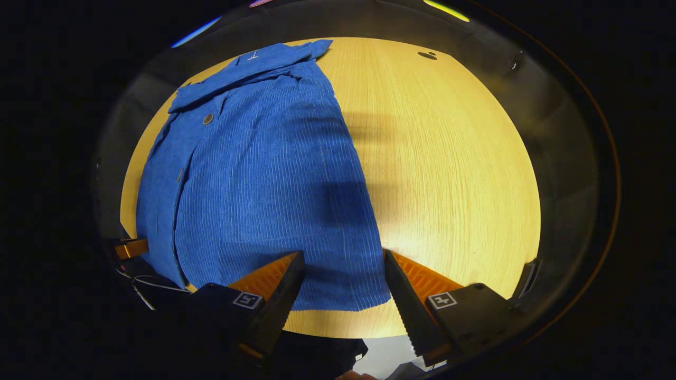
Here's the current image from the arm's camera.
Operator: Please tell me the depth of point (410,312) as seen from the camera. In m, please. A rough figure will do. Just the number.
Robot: 0.07
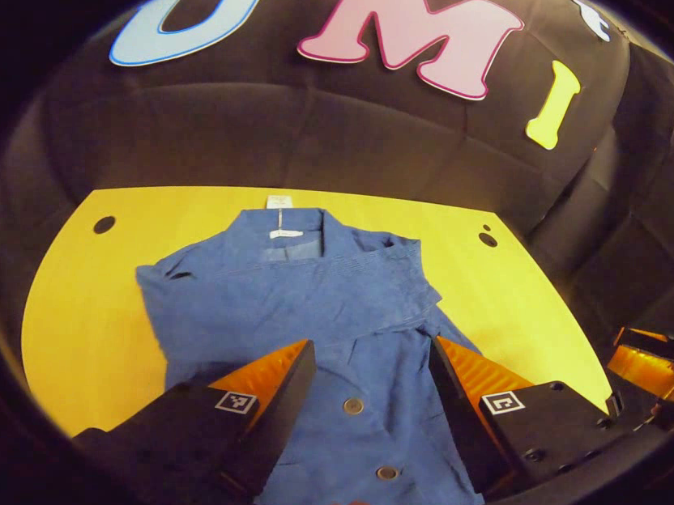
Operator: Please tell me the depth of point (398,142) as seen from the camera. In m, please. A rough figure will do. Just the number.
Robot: 0.45
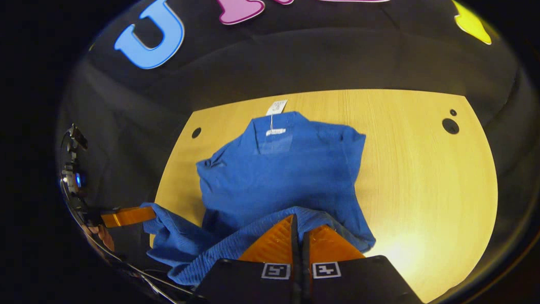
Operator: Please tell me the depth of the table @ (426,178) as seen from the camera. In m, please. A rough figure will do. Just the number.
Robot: 0.22
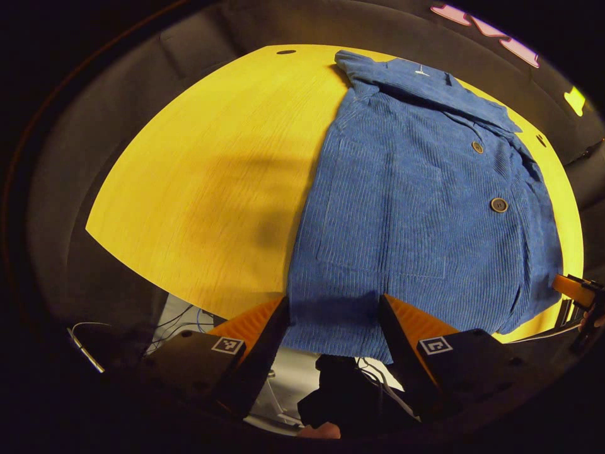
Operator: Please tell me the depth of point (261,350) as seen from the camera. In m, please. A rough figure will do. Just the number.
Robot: 0.09
